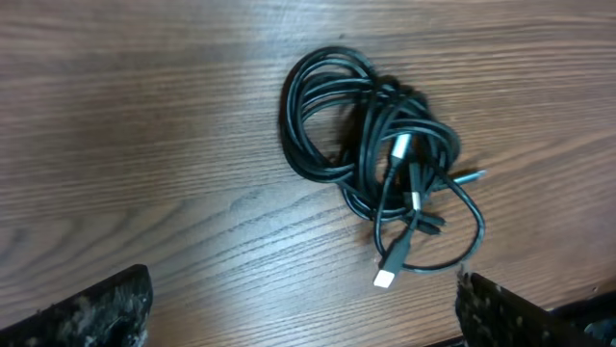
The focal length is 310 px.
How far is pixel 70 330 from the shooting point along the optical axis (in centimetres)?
6.3

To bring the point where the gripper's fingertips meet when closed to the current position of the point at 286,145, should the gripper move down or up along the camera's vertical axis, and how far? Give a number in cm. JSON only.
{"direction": "up", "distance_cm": 5.1}

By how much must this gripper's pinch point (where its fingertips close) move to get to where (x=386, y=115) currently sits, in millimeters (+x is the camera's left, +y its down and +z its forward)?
(-46, -68, 86)

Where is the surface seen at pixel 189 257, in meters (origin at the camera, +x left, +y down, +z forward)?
(0.085, 0.059, 0.221)

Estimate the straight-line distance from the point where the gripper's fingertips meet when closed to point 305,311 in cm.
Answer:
18.8

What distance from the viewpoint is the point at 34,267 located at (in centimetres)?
19.8

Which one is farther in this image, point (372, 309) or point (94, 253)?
point (372, 309)

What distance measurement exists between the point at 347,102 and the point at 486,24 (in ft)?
0.36

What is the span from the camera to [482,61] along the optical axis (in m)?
0.22

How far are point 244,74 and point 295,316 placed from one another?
197mm

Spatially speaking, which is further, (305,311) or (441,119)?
(305,311)

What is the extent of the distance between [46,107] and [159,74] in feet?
0.20

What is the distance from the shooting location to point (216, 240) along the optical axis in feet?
0.72

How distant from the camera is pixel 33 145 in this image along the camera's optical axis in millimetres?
173

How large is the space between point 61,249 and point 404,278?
10.22 inches

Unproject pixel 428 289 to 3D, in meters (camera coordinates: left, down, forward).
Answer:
(-0.111, 0.108, 0.290)

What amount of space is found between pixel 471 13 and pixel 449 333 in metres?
0.30

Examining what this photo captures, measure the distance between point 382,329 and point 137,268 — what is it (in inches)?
10.48

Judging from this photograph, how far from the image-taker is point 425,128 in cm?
19.5

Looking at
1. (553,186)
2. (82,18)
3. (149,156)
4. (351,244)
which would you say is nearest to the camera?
(82,18)

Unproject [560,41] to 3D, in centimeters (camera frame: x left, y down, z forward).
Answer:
(-18.4, -9.6, 22.6)

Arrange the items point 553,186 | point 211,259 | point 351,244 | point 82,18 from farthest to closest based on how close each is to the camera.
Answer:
point 553,186 → point 351,244 → point 211,259 → point 82,18

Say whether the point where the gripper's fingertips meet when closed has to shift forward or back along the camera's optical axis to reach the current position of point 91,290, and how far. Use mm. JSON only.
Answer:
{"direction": "back", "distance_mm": 21}

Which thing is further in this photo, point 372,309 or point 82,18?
point 372,309

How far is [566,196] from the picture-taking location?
28.7 cm

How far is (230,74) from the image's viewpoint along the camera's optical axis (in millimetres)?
183

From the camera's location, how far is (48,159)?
0.582 ft
